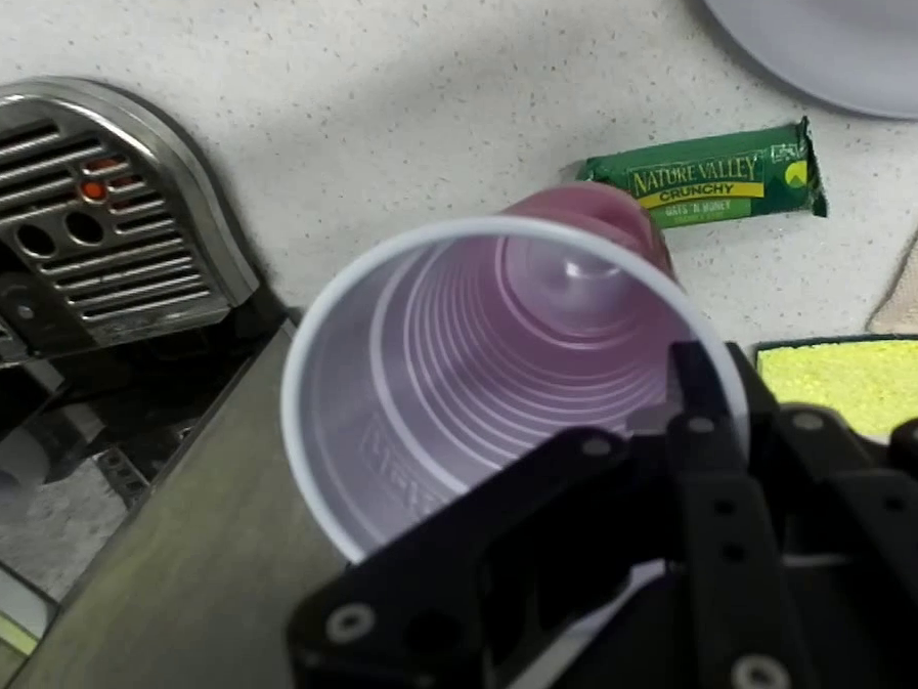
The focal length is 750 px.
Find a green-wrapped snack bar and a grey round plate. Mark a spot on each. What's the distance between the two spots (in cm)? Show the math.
Green-wrapped snack bar: at (737, 175), depth ~ 36.6 cm
Grey round plate: at (915, 35), depth ~ 33.4 cm
Difference in the image plane ~ 9.1 cm
Depth difference = 36.6 - 33.4 = 3.2 cm
Distance = sqrt(difference in the image plane**2 + depth difference**2) = sqrt(9.1**2 + 3.2**2) = 9.6 cm
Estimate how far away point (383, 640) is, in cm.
8.4
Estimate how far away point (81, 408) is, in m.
0.450
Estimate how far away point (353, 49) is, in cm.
36.2
